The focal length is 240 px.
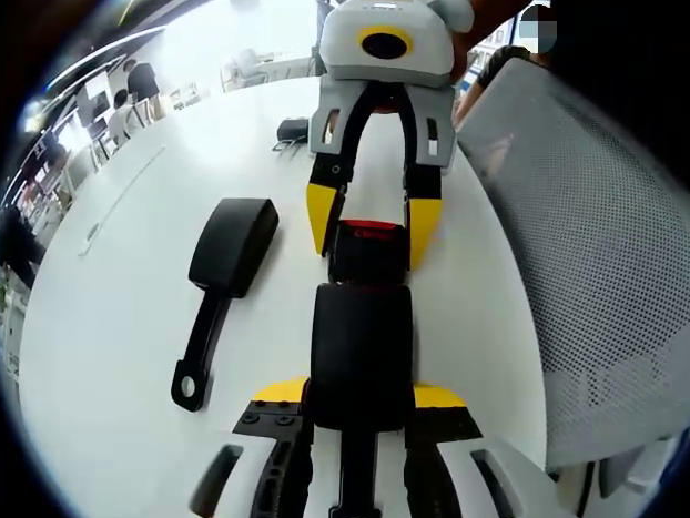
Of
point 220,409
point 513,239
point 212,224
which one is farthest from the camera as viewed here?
point 513,239

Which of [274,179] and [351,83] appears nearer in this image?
[351,83]

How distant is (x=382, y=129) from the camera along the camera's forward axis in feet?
0.977

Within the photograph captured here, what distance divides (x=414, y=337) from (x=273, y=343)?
0.288 feet

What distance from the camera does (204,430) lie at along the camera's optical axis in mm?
99

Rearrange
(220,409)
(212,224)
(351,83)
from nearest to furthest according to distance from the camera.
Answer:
(220,409) → (351,83) → (212,224)

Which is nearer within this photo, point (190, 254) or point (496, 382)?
point (496, 382)

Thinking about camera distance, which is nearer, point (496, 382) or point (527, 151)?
point (496, 382)

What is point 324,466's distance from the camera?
9.1cm

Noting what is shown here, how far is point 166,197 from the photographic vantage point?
0.231 m

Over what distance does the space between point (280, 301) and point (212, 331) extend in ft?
0.170

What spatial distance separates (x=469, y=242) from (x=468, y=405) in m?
0.128

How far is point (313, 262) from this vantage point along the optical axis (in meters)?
0.169

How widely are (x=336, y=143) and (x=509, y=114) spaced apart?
0.245m

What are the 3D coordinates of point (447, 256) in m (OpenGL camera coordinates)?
(0.079, 0.002, -0.170)

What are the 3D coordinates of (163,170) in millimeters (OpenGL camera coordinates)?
(-297, 149, -281)

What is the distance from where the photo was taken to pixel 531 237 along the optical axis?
0.180m

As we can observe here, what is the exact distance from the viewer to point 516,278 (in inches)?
6.18

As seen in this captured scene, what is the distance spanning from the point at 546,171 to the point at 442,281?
174 mm

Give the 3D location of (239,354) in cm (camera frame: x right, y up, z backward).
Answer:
(-6.8, -5.9, -13.0)

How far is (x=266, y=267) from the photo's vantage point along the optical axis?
6.55 inches

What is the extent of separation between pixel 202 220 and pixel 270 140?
0.157 m

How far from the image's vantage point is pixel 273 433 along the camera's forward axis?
59 mm
